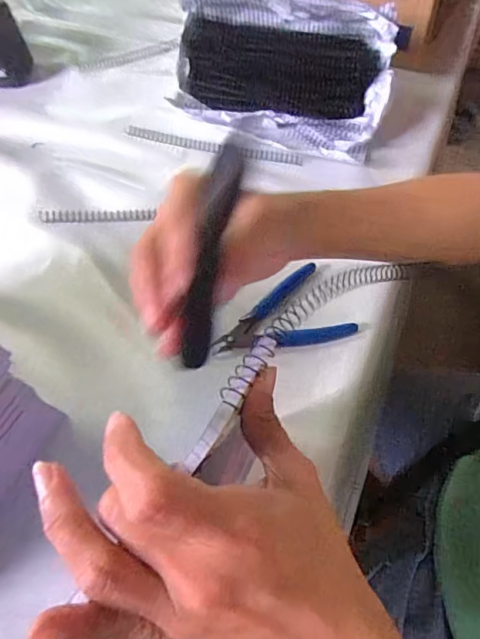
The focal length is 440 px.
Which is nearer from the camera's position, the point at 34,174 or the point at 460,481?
the point at 460,481

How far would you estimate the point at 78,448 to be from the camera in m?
0.36

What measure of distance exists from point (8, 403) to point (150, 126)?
0.38 metres

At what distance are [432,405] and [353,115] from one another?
363mm

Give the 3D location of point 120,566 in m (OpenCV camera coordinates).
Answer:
(-0.038, 0.084, 0.166)

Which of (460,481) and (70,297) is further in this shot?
(70,297)

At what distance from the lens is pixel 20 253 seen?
1.538ft

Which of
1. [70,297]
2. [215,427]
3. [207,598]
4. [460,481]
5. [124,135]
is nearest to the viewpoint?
[207,598]

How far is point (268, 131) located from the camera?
53.1 centimetres

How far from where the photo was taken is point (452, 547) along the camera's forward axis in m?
0.36

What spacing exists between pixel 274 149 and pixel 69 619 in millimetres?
476

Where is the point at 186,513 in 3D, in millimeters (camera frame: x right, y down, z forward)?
(-15, 63, 156)

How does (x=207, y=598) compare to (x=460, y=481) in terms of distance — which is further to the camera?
(x=460, y=481)

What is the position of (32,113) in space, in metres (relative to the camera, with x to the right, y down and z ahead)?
(-0.271, -0.283, 0.617)

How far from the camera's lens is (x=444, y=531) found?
1.250 feet

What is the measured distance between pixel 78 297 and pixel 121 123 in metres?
0.27

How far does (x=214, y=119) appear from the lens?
524mm

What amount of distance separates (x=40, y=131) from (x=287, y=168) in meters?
0.32

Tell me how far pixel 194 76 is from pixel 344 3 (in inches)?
8.05

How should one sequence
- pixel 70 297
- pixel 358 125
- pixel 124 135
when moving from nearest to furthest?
pixel 70 297 < pixel 358 125 < pixel 124 135

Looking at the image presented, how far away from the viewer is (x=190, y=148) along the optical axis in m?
0.54

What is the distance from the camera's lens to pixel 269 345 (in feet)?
1.24

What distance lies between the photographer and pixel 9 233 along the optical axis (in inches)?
19.00
